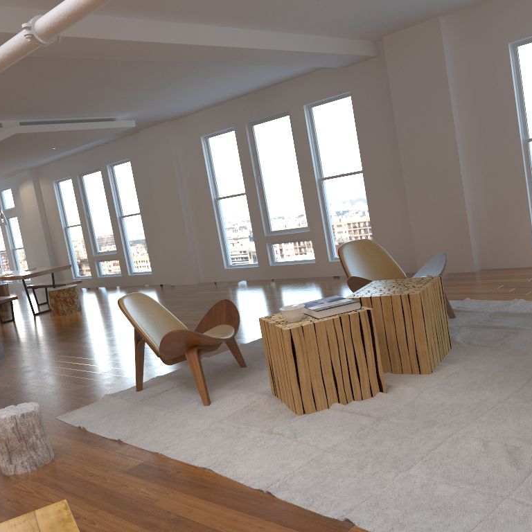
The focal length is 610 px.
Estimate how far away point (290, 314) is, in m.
3.586
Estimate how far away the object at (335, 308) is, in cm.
373.0
